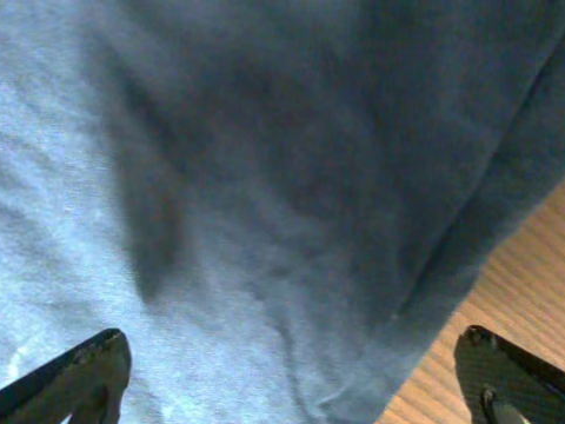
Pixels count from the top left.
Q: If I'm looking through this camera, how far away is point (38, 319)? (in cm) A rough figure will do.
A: 12 centimetres
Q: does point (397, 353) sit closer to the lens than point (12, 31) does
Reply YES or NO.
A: NO
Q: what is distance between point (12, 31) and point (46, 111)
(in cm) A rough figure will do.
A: 2 centimetres
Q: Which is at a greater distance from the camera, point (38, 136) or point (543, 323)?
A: point (543, 323)
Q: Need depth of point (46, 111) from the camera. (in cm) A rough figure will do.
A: 9 centimetres
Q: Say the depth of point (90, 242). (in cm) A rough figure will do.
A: 11 centimetres
